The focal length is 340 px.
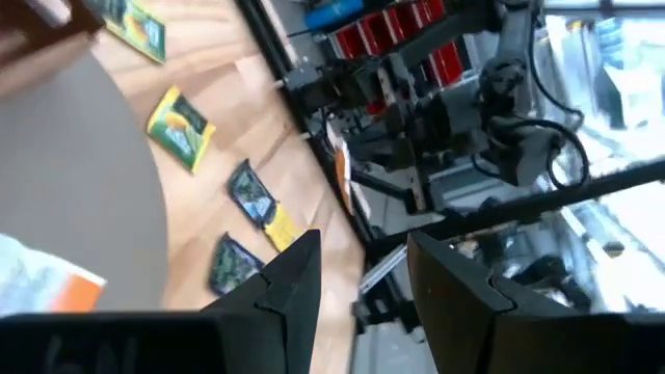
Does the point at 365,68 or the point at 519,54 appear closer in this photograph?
the point at 519,54

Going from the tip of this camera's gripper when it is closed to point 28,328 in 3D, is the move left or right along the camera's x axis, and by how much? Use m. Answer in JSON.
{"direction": "left", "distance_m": 0.042}

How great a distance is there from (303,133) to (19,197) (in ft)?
1.557

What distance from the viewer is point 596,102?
10.729 feet

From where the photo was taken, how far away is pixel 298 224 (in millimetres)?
526

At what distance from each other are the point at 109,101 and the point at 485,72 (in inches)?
16.02

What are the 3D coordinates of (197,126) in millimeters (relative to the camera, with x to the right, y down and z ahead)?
(-153, -71, 374)

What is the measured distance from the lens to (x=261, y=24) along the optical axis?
1.956ft

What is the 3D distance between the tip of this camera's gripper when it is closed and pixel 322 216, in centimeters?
51.3

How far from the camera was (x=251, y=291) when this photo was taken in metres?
0.068

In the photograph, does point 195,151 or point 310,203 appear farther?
point 310,203

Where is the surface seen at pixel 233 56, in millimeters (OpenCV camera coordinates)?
(-153, -201, 503)

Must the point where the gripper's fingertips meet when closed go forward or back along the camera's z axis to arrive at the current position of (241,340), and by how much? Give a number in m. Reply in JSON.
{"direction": "back", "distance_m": 0.067}

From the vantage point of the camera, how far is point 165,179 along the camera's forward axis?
0.315m

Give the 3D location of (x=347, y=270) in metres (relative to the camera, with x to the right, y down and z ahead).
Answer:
(0.024, 0.155, 0.651)

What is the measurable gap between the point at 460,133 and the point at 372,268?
473mm

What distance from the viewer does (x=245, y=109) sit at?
48.6 cm

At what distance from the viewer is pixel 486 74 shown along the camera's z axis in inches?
16.13

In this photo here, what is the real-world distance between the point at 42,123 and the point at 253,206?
228 mm

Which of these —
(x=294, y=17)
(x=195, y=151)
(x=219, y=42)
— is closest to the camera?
(x=195, y=151)

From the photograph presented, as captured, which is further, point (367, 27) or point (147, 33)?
point (367, 27)

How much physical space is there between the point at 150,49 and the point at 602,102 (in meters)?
4.094

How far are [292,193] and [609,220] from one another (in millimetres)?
4338

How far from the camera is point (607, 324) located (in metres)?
0.036

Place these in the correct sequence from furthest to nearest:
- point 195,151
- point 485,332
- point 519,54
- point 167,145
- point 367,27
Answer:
point 367,27 > point 519,54 > point 195,151 > point 167,145 > point 485,332

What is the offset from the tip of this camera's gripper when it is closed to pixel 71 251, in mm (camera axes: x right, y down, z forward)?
(-185, 22, 111)

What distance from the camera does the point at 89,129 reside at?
259mm
